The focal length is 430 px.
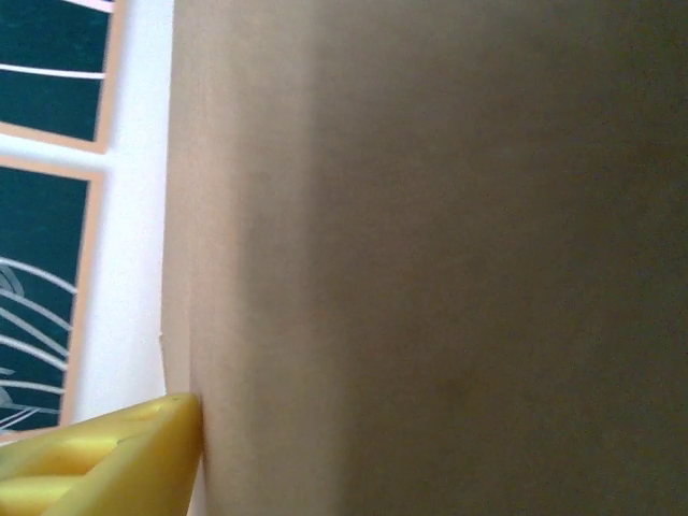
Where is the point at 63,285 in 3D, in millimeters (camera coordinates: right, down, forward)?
(-323, 29, 489)

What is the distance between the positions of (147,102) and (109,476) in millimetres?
520

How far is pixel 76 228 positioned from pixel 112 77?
174 mm

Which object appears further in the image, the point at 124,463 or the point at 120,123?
the point at 120,123

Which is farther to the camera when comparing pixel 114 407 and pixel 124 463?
pixel 114 407

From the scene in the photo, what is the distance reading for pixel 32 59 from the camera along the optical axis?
1.399ft

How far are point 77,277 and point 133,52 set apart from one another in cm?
26.7

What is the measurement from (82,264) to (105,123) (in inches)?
6.53

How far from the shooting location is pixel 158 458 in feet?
0.235

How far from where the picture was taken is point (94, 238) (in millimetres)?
495

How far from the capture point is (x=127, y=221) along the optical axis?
510 mm

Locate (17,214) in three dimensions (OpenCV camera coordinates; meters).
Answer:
(-0.346, -0.049, 0.449)

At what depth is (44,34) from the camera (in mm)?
427

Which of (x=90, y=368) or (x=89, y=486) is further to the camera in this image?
(x=90, y=368)

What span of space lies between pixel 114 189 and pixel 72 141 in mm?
65

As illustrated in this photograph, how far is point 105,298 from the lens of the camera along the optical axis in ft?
1.698

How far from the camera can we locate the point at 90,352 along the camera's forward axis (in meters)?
0.522

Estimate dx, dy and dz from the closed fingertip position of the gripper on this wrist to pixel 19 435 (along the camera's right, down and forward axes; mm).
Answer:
(-385, 175, 408)

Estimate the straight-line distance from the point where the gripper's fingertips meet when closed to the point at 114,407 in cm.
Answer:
57.2

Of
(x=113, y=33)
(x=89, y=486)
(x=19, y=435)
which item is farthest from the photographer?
(x=19, y=435)

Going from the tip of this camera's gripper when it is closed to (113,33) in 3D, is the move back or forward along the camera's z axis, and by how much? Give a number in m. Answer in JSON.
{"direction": "forward", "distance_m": 0.365}

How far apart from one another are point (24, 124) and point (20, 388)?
11.74 inches

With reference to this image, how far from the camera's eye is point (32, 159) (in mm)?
445

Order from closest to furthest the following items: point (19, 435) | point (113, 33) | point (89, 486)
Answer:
point (89, 486)
point (113, 33)
point (19, 435)

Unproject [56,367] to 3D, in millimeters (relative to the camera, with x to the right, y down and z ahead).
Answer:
(-342, 128, 505)

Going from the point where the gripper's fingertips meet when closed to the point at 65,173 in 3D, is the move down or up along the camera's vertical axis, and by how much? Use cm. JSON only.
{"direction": "up", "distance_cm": 13.0}

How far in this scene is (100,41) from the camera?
45.4 cm
